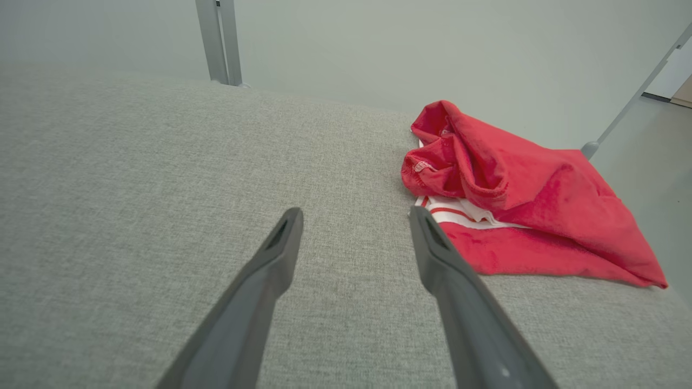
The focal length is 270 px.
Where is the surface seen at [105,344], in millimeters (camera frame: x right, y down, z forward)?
(-108, 68, 115)

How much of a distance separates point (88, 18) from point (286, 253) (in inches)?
32.53

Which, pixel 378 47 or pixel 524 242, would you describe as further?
pixel 378 47

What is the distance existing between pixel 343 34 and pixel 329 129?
0.396 meters

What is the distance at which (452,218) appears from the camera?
0.587ft

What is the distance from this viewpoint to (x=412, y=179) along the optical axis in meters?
0.205

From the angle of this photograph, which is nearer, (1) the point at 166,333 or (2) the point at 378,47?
(1) the point at 166,333

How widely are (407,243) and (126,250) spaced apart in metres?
0.169

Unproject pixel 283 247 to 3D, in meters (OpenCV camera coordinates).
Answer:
(-0.020, 0.018, 0.087)

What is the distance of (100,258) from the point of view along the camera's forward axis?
14.0 cm

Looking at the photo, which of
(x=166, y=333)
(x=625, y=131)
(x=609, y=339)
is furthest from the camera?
(x=625, y=131)

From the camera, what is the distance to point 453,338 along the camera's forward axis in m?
0.067

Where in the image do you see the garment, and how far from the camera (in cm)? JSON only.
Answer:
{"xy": [530, 216], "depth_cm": 18.5}

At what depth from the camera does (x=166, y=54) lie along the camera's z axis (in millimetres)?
603

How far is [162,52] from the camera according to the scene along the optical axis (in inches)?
23.64

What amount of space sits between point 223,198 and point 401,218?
5.01 inches

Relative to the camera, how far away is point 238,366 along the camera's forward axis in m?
0.056

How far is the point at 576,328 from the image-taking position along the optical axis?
0.519 feet
